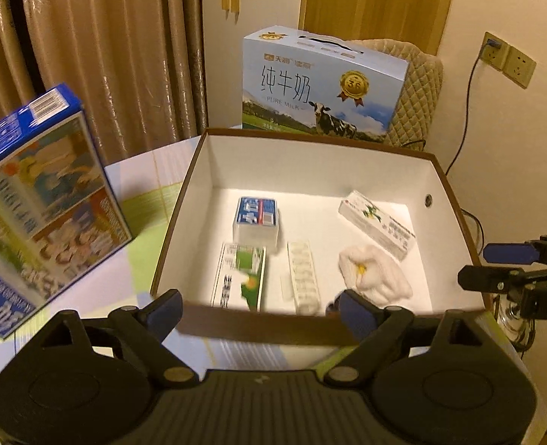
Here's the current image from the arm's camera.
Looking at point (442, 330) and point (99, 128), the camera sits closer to point (442, 330).
